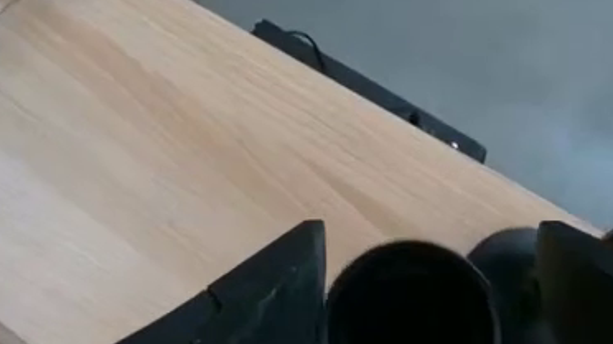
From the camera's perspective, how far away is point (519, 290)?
9.20 inches

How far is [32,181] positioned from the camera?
1.006 ft

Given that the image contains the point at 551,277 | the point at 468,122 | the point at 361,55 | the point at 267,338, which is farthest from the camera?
the point at 361,55

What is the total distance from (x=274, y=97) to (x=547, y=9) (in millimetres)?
1439

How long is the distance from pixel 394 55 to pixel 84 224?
1286 mm

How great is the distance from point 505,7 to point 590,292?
1592 millimetres

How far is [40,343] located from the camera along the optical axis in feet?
0.899

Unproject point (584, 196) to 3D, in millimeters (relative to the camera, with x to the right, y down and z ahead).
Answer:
(699, 64, 1261)

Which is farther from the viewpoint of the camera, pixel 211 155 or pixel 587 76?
pixel 587 76

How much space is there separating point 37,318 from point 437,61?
4.351 feet

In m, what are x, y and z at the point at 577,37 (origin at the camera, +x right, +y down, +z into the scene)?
(0.778, -0.389, 1.423)

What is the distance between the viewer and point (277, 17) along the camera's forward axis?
1.569m

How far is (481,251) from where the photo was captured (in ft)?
0.831

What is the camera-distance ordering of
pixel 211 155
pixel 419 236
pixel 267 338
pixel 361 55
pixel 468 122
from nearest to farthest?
pixel 267 338, pixel 419 236, pixel 211 155, pixel 468 122, pixel 361 55

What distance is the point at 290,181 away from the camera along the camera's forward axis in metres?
0.287

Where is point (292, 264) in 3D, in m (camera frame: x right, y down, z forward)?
(-0.002, 0.014, 0.085)

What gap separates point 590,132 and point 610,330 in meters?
1.437

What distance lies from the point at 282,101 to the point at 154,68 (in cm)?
7.9

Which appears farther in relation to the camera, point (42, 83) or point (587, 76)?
point (587, 76)

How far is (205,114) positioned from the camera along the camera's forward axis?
0.309 metres

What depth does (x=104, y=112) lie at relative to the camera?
31.7cm

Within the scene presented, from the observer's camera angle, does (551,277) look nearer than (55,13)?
Yes

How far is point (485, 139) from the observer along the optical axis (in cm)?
134.9
